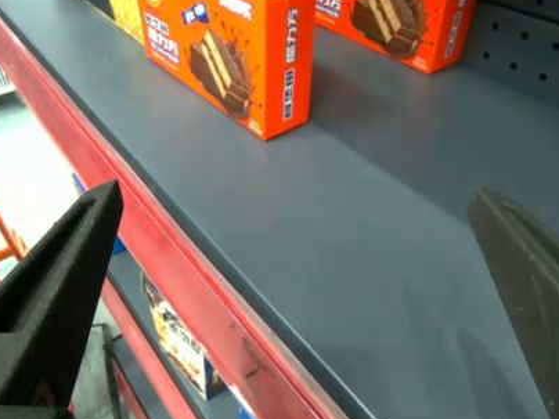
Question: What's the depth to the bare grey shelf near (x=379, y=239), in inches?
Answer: 10.6 inches, roughly.

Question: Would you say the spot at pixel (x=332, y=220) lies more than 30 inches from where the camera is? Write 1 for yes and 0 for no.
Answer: 0

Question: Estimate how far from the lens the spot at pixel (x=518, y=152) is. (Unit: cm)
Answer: 33.3 centimeters from the camera.

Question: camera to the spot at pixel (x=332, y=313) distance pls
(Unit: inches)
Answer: The camera is 9.2 inches from the spot at pixel (x=332, y=313).

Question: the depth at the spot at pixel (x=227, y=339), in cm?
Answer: The depth is 24.7 centimeters.

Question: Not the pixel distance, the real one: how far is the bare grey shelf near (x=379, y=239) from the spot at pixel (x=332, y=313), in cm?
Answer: About 5.9 centimeters apart.

